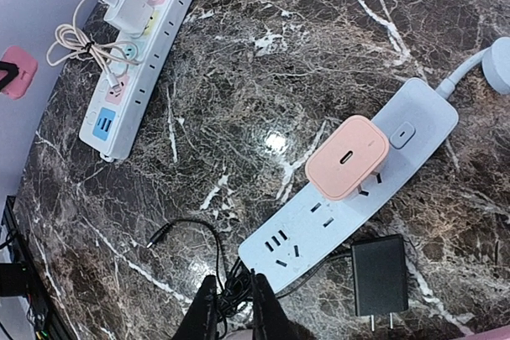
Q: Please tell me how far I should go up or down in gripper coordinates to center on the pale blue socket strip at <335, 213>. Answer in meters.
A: down by 0.026 meters
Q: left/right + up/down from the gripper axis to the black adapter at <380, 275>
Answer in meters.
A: right by 0.089 meters; down by 0.051 meters
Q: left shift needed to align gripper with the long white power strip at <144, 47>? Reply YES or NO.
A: YES
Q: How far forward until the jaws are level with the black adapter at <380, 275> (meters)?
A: approx. 0.035 meters
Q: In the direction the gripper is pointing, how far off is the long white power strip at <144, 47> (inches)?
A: approx. 9.7 inches
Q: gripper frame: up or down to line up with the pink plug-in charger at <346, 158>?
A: up
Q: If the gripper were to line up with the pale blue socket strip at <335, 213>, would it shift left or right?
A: right
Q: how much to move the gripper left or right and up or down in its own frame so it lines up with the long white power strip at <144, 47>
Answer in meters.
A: left by 0.098 meters; up by 0.052 meters
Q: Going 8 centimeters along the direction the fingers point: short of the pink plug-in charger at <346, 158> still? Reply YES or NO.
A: NO
